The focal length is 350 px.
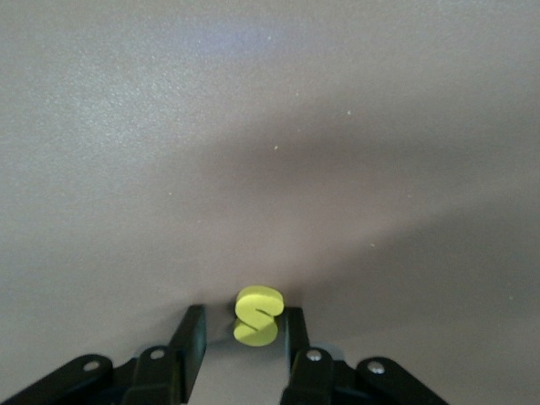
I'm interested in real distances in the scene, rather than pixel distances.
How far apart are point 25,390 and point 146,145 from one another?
3.51 inches

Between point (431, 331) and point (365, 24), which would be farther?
point (431, 331)

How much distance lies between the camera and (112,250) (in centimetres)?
15.1

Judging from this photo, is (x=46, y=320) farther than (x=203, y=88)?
Yes

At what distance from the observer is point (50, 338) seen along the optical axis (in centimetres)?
15.9

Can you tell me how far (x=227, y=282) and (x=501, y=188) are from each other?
0.120 meters

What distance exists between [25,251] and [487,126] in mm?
199

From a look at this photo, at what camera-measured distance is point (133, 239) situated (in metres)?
0.149

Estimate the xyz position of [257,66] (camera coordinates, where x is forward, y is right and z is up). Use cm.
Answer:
(13.5, -0.5, 5.3)

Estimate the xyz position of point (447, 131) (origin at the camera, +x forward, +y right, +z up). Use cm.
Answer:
(13.9, 7.0, 2.8)

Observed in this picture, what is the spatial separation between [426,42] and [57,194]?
16.0 cm

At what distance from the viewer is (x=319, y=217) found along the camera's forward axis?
0.480 ft

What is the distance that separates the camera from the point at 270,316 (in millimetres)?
146

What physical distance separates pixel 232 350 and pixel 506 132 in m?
0.147

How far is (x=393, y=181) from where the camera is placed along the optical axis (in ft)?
0.468

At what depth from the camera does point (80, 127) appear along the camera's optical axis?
0.141 meters

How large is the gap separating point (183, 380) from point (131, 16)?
0.445ft

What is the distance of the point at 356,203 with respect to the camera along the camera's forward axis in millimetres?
145

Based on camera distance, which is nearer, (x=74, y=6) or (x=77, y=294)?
(x=74, y=6)

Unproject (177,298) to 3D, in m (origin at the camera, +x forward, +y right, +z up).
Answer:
(0.155, -0.040, -0.042)

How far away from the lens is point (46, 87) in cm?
13.8
